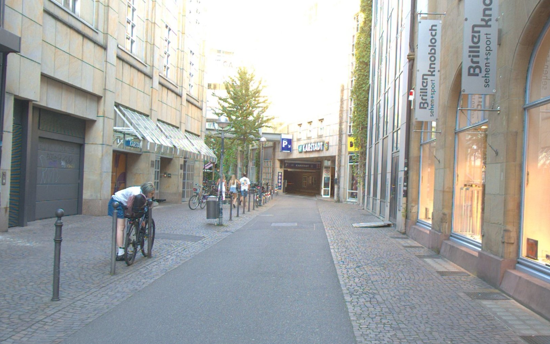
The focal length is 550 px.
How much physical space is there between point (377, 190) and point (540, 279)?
16.3 meters

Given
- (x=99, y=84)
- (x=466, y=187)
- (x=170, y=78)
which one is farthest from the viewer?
(x=170, y=78)

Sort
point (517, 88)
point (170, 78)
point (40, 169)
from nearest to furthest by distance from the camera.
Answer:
point (517, 88)
point (40, 169)
point (170, 78)

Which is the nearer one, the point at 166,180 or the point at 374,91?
the point at 374,91

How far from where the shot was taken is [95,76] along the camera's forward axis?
1790 centimetres

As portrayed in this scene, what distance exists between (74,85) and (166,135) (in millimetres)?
10676

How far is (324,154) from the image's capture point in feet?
139

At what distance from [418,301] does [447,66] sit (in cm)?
653

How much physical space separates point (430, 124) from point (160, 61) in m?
14.4

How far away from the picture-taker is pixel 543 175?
25.6ft

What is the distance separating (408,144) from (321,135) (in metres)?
27.0

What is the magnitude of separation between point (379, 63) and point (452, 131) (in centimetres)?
1421

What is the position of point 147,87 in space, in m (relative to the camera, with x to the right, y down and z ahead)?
(-5.42, -3.43, 23.34)

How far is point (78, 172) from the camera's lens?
727 inches

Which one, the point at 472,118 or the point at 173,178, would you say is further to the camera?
the point at 173,178

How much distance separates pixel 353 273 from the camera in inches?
349

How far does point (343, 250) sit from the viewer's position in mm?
11724

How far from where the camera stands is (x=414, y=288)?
25.6 feet

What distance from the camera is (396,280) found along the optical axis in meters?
8.43

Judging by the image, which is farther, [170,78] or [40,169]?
[170,78]

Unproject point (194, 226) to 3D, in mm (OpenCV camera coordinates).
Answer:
(-2536, 1625, 17172)

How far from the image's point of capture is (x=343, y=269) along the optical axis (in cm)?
933

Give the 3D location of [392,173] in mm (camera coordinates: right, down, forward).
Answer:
(4097, 37, 19135)
